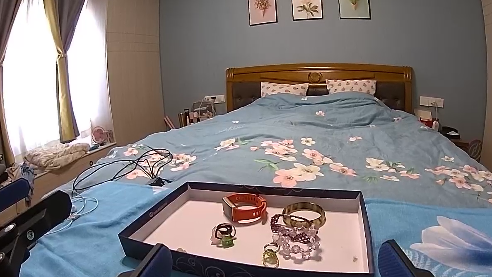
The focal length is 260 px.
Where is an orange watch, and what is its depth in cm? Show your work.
Position in the image: (231, 202)
Opposite edges: (223, 207), (266, 207)
Size in the image = 266 - 223 = 43 px
Real size ≈ 6.4 cm
Depth = focal length · real size / size in the image = 260 · 6.4 / 43 = 38.7 cm
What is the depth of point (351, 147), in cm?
103.9
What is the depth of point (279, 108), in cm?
195.7
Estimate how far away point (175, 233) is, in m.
0.336
